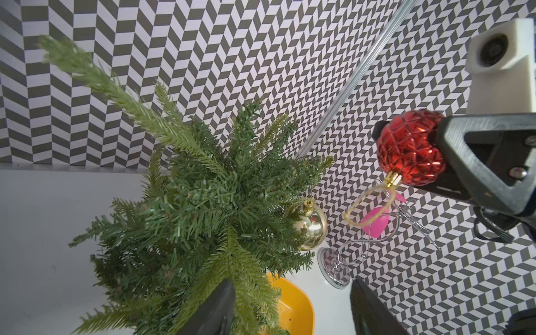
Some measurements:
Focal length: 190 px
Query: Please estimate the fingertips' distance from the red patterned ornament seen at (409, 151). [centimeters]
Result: Approximately 12.0cm.
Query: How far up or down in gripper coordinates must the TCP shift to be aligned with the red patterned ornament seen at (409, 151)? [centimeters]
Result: It's 4.1cm up in the gripper's frame.
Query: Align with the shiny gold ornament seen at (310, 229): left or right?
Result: Right, as far as I can tell.
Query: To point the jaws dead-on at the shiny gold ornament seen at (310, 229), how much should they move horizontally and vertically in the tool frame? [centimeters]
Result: You'd move 3.8cm right and 6.3cm down.
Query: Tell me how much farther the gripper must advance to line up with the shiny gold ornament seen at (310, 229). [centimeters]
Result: Something like 10.3cm.
